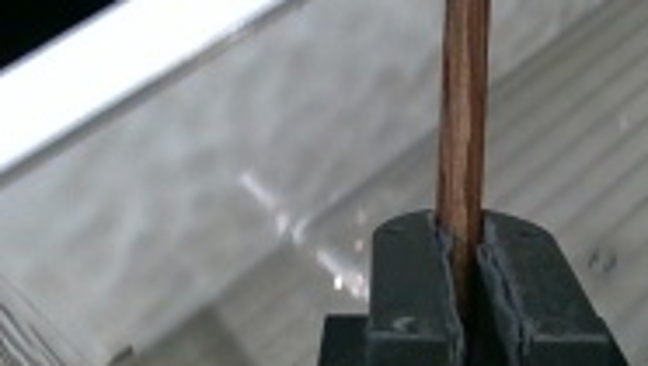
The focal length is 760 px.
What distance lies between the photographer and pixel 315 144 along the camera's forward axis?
225 mm

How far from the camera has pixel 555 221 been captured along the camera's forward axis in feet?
0.720

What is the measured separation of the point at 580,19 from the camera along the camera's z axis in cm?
27.3

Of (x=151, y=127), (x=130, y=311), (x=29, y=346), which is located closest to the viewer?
(x=29, y=346)

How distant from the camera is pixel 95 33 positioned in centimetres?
33.2

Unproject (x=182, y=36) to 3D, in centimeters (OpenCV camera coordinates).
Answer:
(-5.7, -5.9, 31.7)

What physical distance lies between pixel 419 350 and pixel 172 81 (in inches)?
4.92

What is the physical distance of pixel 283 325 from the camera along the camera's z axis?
0.716 feet

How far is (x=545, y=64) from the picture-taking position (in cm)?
26.2

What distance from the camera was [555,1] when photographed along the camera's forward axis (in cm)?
26.0

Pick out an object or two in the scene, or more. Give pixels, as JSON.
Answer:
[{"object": "wooden chopstick", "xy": [468, 22]}]

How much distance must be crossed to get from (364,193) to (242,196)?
0.142 ft

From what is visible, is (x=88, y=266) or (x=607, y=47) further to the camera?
(x=607, y=47)

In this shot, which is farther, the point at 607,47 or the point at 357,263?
the point at 607,47

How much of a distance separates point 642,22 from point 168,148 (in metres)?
0.176

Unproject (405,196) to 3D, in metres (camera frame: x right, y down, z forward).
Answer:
(0.026, 0.005, 0.238)

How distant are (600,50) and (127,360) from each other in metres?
0.186

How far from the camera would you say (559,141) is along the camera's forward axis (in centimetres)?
23.8
